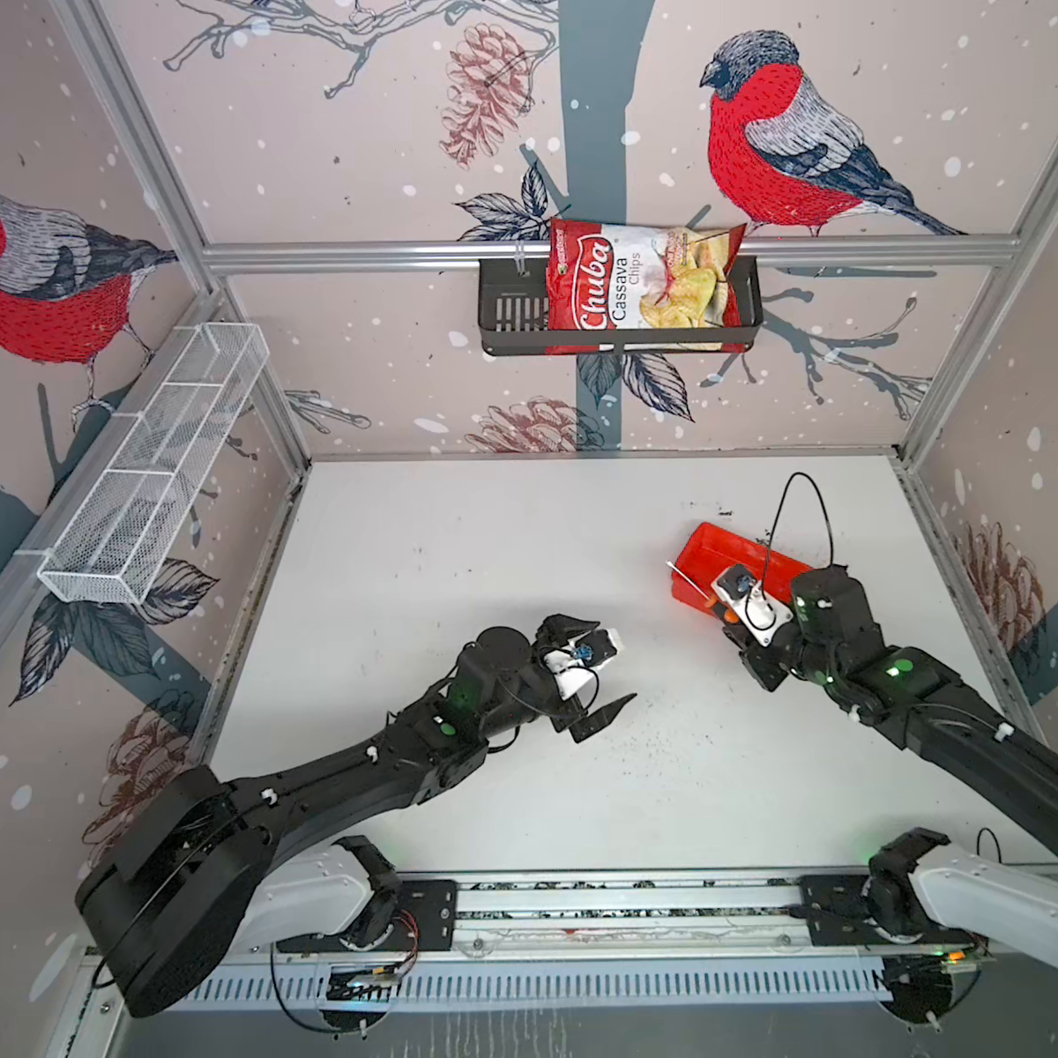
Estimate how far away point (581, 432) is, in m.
1.244
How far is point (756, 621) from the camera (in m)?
0.707
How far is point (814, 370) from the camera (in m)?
1.150
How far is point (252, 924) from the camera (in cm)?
49.2
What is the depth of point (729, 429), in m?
1.235
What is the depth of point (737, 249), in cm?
88.0
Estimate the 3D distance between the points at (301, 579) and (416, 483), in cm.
27.0
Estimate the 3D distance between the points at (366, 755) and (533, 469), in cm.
77.3
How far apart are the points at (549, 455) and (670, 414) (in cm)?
24.9
